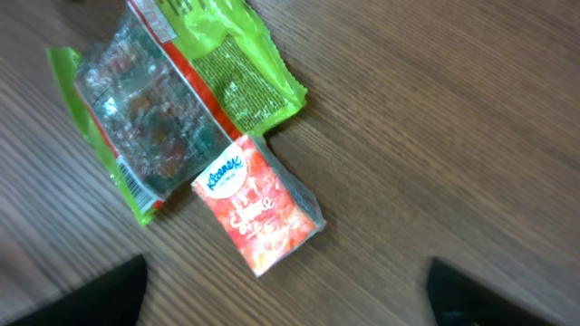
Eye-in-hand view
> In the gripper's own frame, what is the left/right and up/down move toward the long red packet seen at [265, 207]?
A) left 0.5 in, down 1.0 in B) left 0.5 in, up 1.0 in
A
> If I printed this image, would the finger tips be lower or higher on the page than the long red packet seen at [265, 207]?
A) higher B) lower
B
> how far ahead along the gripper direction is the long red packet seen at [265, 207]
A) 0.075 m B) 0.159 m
A
